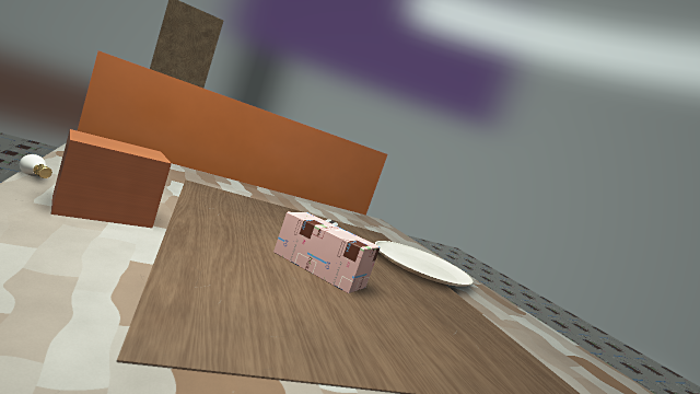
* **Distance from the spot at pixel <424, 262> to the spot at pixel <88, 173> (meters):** 0.46
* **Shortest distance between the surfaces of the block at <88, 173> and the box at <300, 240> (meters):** 0.12
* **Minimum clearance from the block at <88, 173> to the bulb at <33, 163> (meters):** 0.04
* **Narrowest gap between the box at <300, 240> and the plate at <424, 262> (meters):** 0.12
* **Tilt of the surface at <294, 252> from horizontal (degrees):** 90
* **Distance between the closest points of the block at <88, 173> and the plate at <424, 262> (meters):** 0.29
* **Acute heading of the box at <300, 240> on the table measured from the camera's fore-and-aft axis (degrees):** 63
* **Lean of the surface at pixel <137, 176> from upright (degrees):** 0
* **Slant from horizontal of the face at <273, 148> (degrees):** 90
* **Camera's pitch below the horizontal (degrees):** 7
